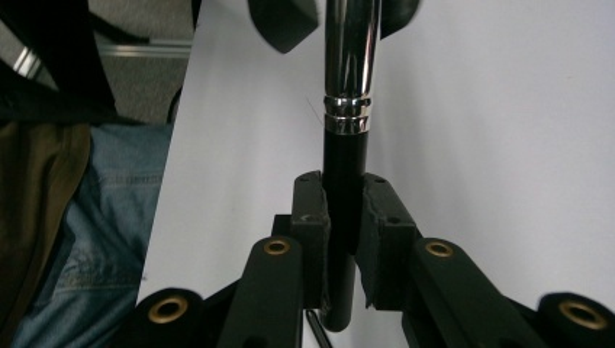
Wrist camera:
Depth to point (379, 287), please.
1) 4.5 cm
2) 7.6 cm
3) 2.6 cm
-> 2)
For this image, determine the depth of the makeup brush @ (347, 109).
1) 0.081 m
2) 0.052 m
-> 1)
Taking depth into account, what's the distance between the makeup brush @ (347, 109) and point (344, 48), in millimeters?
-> 15 mm
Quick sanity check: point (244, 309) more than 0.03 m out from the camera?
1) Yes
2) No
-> 1)
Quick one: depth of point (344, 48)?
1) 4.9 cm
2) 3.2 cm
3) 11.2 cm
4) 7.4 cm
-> 4)
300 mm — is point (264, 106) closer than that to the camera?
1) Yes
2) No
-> 1)
